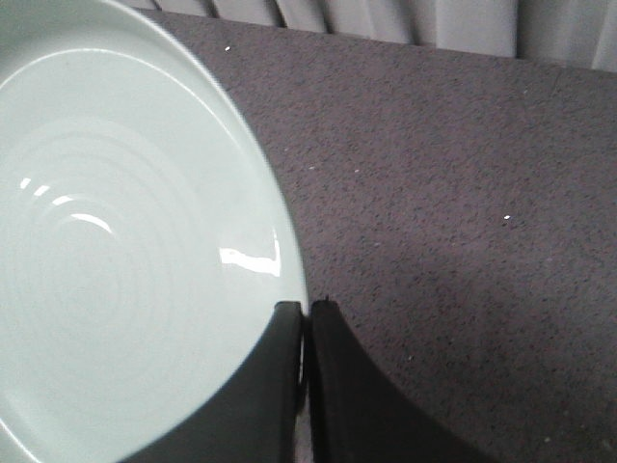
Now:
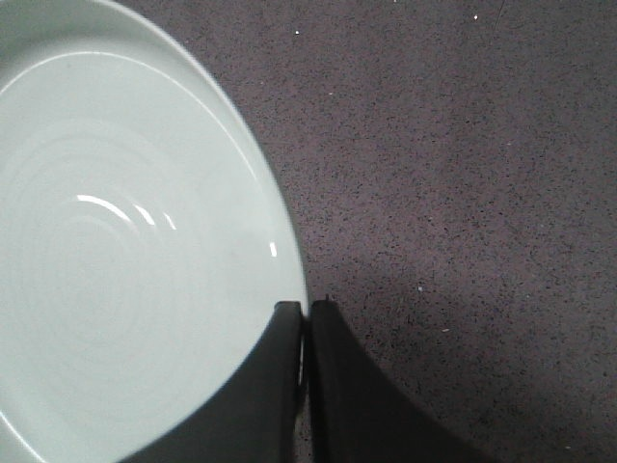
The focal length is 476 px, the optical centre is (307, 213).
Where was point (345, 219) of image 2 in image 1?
hidden
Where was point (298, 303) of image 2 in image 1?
on the gripper
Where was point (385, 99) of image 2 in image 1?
[411, 190]
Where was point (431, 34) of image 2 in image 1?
[471, 113]
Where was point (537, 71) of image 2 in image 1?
[589, 173]
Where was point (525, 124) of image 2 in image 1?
[569, 241]
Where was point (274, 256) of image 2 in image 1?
moved
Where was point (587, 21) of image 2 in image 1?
out of view
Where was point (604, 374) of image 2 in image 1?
out of view
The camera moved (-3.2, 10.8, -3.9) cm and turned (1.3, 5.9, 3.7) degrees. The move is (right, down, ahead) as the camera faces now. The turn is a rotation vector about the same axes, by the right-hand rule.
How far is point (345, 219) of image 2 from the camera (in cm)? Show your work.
Match in image 1: hidden, so can't triangulate
Depth by eye ≈ 45.2 cm
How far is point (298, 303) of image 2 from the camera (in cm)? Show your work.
Match in image 1: it moves with the camera, so can't triangulate
Depth by eye ≈ 11.5 cm
